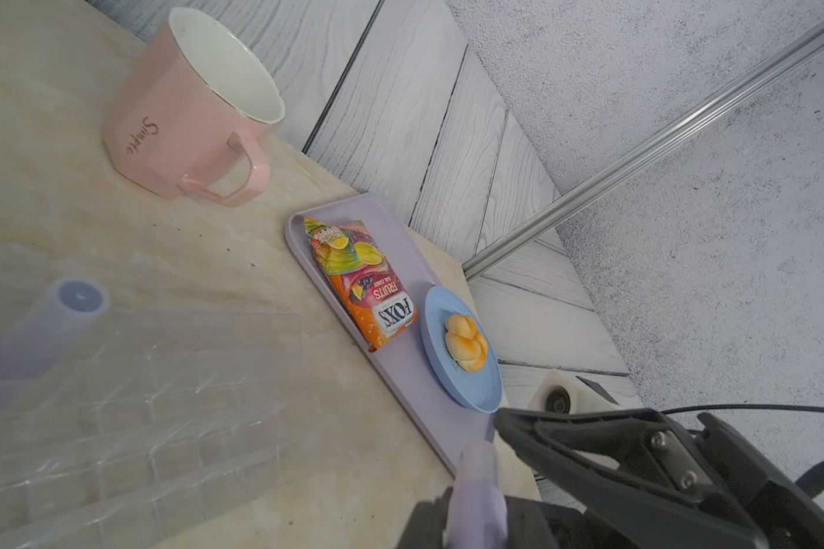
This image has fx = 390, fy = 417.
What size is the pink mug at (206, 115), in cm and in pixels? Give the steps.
Real size ≈ 12.2 cm
Opposite edges: (159, 194), (247, 47)
Apparent size = √((247 - 159)² + (194 - 47)²) = 171 px
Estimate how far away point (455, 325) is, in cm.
58.1
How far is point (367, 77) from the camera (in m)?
0.51
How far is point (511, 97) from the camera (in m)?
0.62
